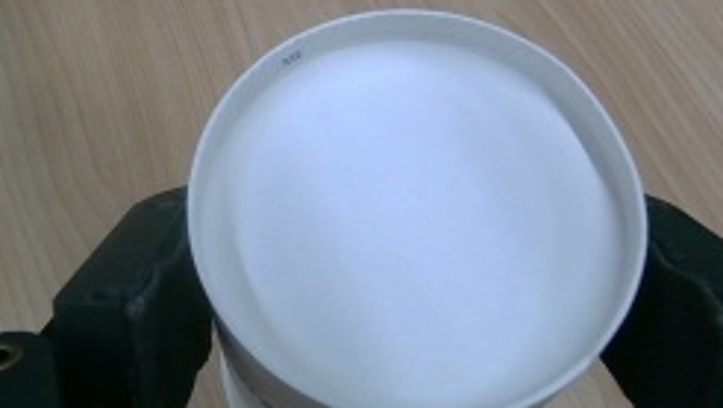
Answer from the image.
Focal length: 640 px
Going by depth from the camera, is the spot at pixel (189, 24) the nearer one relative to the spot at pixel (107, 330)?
No
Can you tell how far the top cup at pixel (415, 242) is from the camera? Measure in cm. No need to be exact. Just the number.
8
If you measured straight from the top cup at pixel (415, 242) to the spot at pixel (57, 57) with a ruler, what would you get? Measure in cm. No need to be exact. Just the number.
27
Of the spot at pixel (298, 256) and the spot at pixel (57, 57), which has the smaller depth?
spot at pixel (298, 256)
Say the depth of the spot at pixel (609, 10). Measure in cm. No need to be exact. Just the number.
32
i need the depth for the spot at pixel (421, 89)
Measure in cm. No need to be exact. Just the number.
9
